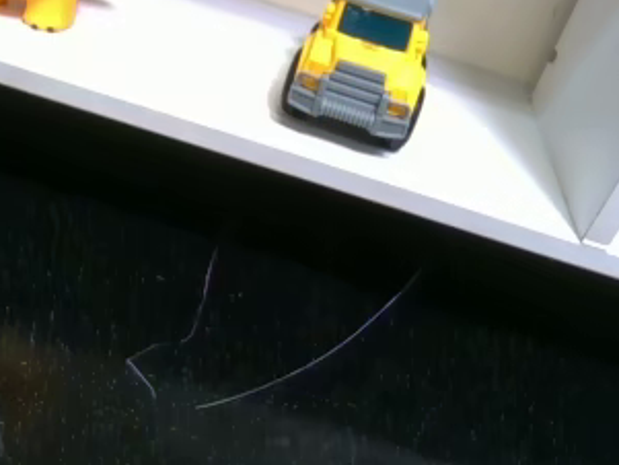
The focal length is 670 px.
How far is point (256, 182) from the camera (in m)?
0.449
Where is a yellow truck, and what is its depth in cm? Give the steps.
Location: (356, 81)
Opposite edges: (316, 28), (425, 64)
Size in pixels = √((425 − 316)² + (64 − 28)²) = 115 px
Physical size ≈ 5.2 cm
Distance = focal length × physical size / size in pixels = 670 × 5.2 / 115 = 30.3 cm
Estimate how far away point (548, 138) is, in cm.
37.7
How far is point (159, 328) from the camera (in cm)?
32.0
